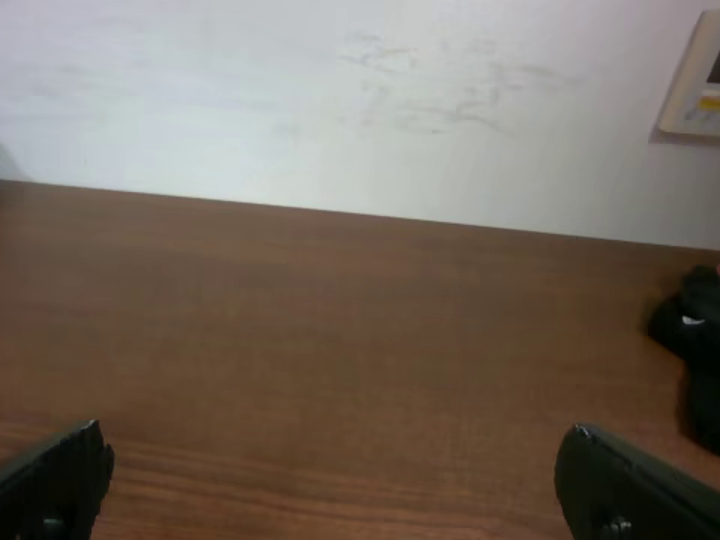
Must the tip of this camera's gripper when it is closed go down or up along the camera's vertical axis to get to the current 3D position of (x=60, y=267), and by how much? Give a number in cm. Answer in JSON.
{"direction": "up", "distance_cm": 3.7}

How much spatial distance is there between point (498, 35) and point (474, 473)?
443 millimetres

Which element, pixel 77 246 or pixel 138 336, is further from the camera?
pixel 77 246

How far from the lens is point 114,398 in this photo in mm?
319

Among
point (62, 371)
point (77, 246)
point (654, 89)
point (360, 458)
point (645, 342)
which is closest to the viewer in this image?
point (360, 458)

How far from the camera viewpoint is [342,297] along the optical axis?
18.06 inches

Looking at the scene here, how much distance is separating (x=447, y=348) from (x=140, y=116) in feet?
1.477

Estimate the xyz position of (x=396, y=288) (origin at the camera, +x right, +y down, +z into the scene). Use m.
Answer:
(0.035, 0.019, 0.483)

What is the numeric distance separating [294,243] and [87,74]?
0.315 m

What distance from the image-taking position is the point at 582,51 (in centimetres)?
53.3

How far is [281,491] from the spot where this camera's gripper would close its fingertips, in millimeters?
206

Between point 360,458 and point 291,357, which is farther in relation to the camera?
point 291,357

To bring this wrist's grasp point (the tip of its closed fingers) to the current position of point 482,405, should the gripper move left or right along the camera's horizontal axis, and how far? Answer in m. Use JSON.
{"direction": "right", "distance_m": 0.093}

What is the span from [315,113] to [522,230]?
30.3 centimetres

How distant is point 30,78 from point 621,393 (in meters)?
0.691

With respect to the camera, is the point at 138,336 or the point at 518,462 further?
the point at 138,336

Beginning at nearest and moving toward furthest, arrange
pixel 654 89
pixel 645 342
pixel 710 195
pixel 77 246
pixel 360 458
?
1. pixel 360 458
2. pixel 645 342
3. pixel 77 246
4. pixel 654 89
5. pixel 710 195

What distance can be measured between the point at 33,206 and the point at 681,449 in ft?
2.212

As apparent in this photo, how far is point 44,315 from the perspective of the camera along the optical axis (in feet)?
1.258

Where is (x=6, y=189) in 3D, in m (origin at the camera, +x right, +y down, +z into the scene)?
(-0.446, -0.101, 0.584)

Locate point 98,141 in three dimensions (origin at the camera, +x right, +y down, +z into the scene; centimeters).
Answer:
(-32.6, -16.0, 58.5)

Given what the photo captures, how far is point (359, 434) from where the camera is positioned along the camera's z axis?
318 mm

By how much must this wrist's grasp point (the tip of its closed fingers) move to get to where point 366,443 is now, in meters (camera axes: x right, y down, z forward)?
(0.010, 0.076, 0.218)

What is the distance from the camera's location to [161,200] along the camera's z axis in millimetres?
606

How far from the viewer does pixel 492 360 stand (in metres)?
0.403

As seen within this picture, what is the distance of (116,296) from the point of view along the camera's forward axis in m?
0.420

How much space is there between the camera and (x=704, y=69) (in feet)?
1.755
